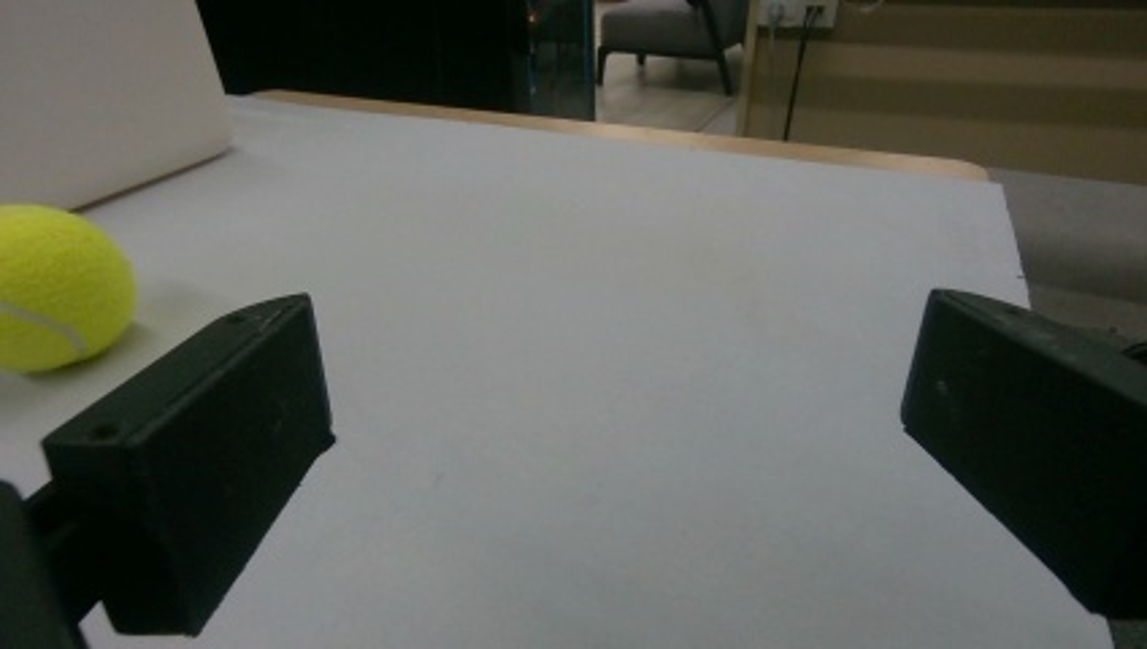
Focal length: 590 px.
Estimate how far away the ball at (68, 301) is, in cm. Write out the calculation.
Actual size ≈ 6.1 cm
Edges: (68, 212), (68, 363)
Apparent size = 363 − 212 = 151 px
Depth = focal length × actual size ÷ apparent size = 590 × 6.1 ÷ 151 = 23.8 cm
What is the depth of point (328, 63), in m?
1.26
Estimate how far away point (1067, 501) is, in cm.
6.6
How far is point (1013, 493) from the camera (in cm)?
7.2
